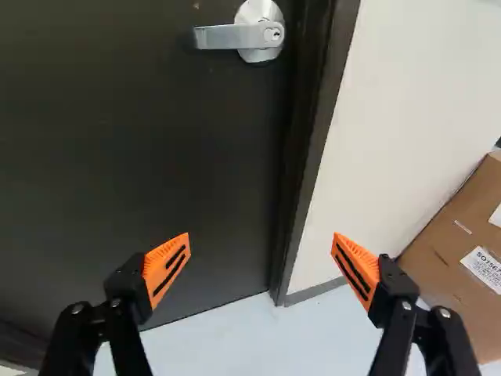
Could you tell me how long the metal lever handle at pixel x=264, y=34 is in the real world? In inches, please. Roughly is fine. 5 inches
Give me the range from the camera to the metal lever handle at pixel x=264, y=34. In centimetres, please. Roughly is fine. 25 centimetres
